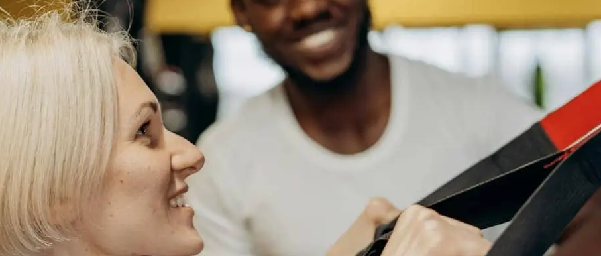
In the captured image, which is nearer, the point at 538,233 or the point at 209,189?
the point at 538,233

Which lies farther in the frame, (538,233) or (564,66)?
(564,66)

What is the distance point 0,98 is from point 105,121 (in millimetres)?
75

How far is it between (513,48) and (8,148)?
0.64 metres

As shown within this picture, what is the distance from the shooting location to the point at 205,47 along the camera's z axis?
104 centimetres

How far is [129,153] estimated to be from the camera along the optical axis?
64 cm

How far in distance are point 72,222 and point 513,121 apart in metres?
0.52

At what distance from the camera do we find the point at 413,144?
968 mm

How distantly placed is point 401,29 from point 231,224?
29 centimetres

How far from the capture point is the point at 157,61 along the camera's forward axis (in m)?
1.05

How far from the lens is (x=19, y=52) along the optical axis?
638 millimetres

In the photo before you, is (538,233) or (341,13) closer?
(538,233)

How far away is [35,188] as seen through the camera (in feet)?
2.00

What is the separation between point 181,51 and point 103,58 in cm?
39

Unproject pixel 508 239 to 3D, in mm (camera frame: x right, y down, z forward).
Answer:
(129, 69, 551)

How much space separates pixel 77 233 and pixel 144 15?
17.3 inches

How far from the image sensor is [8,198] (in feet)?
1.99

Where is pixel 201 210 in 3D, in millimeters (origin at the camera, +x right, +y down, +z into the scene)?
(-113, 94, 1000)

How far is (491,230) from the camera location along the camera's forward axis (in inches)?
35.0

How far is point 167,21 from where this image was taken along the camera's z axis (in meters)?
1.03

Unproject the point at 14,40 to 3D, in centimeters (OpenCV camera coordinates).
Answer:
(-21, -7, 65)
